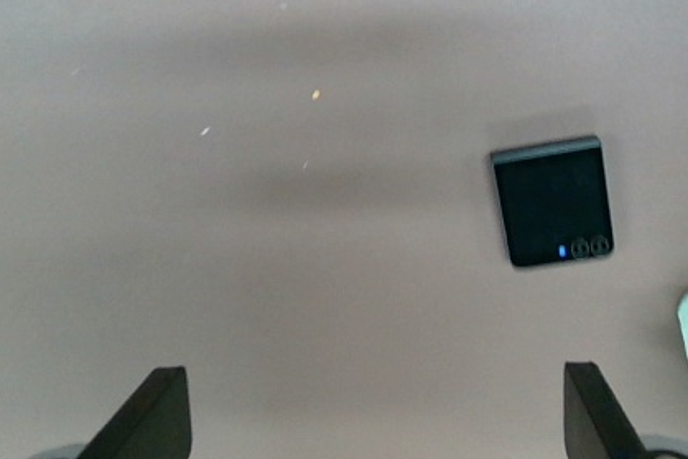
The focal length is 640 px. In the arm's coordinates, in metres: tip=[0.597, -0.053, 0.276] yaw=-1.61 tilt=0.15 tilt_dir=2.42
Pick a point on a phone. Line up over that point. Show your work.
Phone: at (552, 190)
Spot straight below the gripper: (437, 137)
Error right in the picture ≈ 0.076 m
Error up in the picture ≈ -0.032 m
Picture right, in the arm's axes = (cos(yaw), sin(yaw)) = (cos(-1.61), sin(-1.61)) = (-0.039, -0.999)
Picture up, in the arm's axes = (-sin(yaw), cos(yaw)) = (0.999, -0.039)
Move = error right × picture right + error up × picture up = 0.076 × (-0.039, -0.999) + (-0.032) × (0.999, -0.039) = (-0.035, -0.075) m
Goal = tip + move = (0.597, -0.053) + (-0.035, -0.075) = (0.562, -0.128) m
Distance to move = √((-0.035)² + (-0.075)²) = 0.083 m
Already lined up (within 0.02 m)? 0.083 ≥ 0.02, so no
